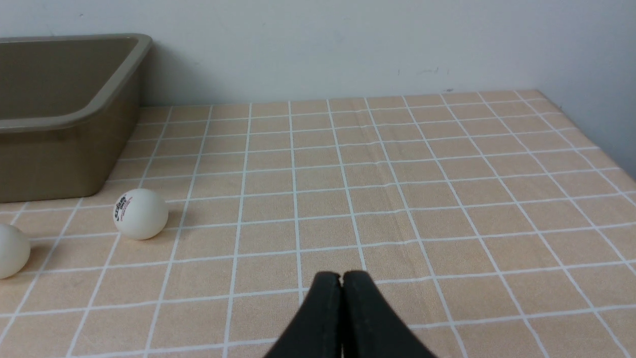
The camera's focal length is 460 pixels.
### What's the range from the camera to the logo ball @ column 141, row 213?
It's roughly 35.1 cm from the lens.

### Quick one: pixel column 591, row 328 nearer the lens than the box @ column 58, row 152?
yep

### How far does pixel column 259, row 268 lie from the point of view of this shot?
Roughly 34.0 cm.

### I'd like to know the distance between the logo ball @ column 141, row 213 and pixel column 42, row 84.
Straight line: 30.2 cm.

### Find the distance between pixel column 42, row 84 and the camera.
It's 54.5 cm away.

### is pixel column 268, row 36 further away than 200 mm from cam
yep

